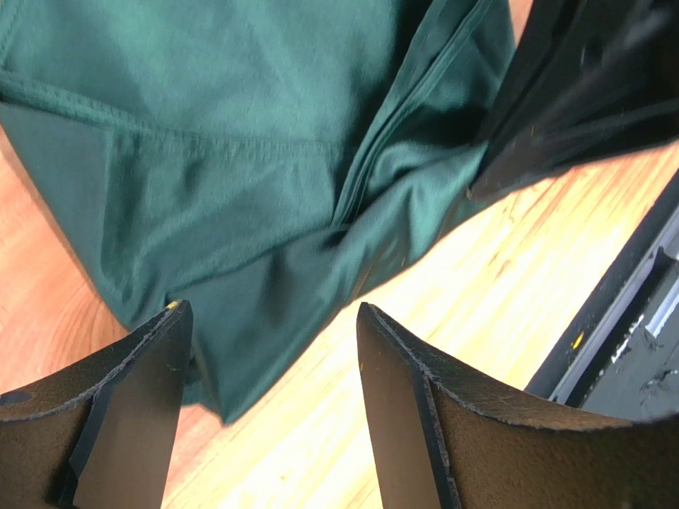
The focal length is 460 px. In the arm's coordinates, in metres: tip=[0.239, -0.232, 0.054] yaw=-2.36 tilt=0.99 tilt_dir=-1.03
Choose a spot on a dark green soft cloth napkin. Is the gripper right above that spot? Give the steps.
Dark green soft cloth napkin: pixel (242, 131)
Going straight down, the gripper lands at: (243, 312)
Offset right in the picture ≈ 0.000 m
Offset up in the picture ≈ 0.077 m
Picture right, in the arm's axes = (cos(yaw), sin(yaw)) = (cos(-2.36), sin(-2.36)) = (-0.710, -0.704)
Picture up, in the arm's axes = (-sin(yaw), cos(yaw)) = (0.704, -0.710)
Move = offset right × picture right + offset up × picture up = 0.000 × (-0.710, -0.704) + 0.077 × (0.704, -0.710) = (0.054, -0.055) m
New position = tip + move = (0.239, -0.232) + (0.054, -0.055) = (0.293, -0.287) m
Length of the move = √(0.054² + (-0.055)²) = 0.077 m
Lined up (within 0.02 m)? 0.077 ≥ 0.02, so no
